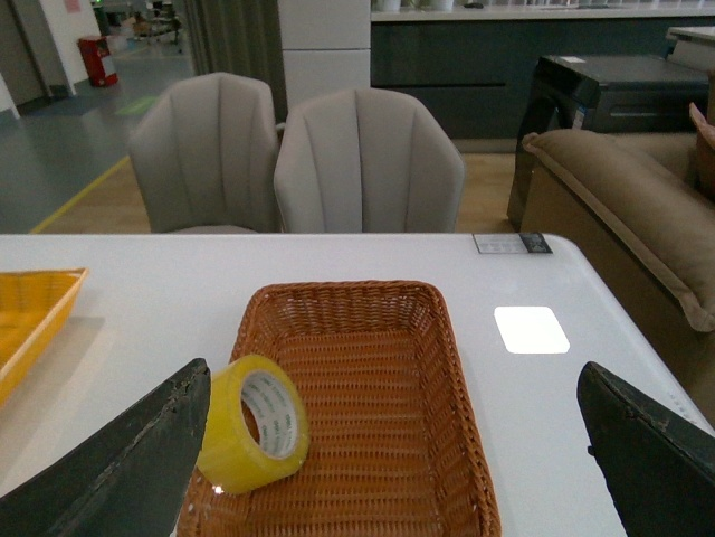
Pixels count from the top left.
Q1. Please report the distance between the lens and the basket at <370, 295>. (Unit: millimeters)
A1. 575 mm

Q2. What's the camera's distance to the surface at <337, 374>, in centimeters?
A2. 52.8 cm

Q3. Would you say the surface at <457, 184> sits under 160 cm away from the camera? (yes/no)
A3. Yes

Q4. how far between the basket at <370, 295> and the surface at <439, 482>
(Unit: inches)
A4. 9.6 in

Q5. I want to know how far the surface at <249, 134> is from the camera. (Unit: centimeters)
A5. 129.5 cm

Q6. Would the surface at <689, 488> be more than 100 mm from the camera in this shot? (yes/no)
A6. No

